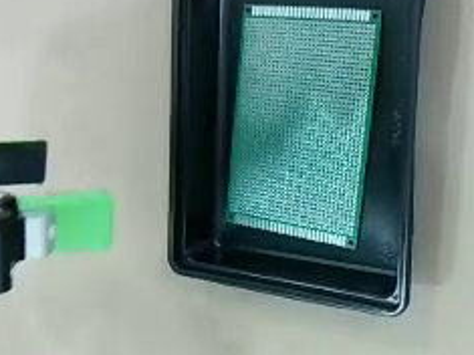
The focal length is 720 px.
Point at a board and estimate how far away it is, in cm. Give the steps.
Position in the image: (307, 124)
Edges: (290, 237), (313, 6)
Apparent size = √((313 - 290)² + (237 - 6)²) = 232 px
Actual size ≈ 12.1 cm
Distance from the camera = focal length × actual size / apparent size = 720 × 12.1 / 232 = 37.6 cm
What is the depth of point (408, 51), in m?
0.301
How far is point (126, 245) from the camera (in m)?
0.439
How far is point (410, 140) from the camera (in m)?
0.310
